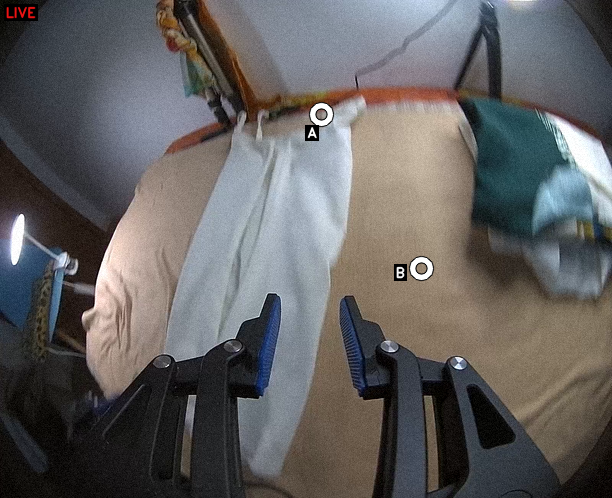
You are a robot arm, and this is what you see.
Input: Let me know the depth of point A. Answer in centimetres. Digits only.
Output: 35.1
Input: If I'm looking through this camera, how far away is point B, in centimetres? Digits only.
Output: 18.7
